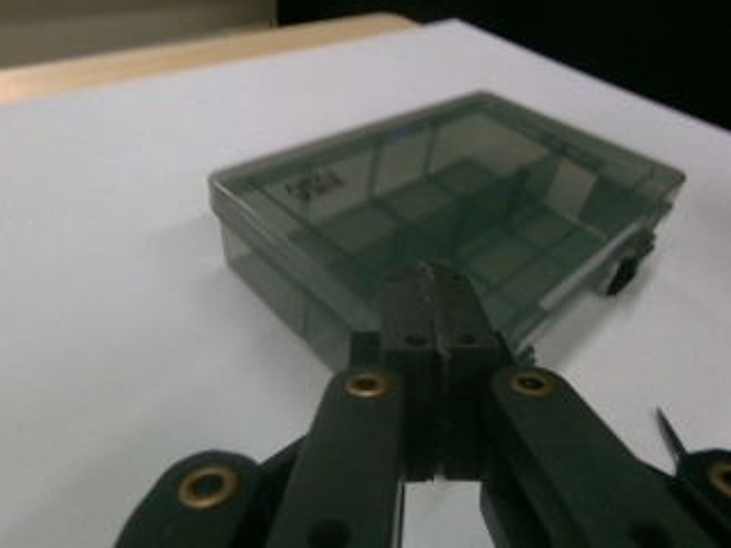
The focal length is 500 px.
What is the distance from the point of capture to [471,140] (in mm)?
329

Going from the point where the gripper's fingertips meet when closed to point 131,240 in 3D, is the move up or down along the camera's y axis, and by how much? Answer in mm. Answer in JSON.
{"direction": "up", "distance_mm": 22}

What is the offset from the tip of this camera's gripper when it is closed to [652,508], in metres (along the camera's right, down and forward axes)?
(0.016, 0.016, -0.066)

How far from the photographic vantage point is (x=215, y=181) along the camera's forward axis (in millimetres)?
204

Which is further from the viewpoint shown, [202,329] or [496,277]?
[496,277]

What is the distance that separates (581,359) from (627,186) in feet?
0.36

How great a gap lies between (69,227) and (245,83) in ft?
0.65

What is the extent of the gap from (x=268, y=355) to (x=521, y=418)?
15.4cm

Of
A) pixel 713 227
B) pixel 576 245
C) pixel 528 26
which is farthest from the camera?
pixel 528 26

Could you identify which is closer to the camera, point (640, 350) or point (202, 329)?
point (202, 329)

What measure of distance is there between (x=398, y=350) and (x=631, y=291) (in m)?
0.24

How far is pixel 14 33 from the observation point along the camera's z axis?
4.089ft

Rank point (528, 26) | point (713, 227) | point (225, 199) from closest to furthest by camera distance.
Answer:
point (225, 199) → point (713, 227) → point (528, 26)

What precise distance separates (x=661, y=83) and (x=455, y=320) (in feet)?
2.88

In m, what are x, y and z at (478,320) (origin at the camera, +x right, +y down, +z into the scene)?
(0.017, 0.007, 0.075)

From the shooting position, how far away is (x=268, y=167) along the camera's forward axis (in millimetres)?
223

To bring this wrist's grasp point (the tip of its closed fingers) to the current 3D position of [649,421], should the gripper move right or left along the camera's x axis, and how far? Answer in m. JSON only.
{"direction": "right", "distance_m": 0.106}

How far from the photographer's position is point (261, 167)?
22.1cm

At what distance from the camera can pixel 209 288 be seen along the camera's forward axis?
221 millimetres

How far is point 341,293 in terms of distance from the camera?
17.4cm

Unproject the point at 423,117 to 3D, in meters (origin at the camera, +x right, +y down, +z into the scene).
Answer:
(0.033, -0.090, 0.284)

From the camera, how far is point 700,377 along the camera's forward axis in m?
0.23

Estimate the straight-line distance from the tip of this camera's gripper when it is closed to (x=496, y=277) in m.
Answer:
0.15

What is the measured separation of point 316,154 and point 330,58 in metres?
0.25

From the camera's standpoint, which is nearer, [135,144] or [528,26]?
[135,144]

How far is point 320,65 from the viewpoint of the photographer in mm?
430

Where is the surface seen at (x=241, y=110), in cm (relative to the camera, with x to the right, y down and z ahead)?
(-8.8, -11.5, 34.8)
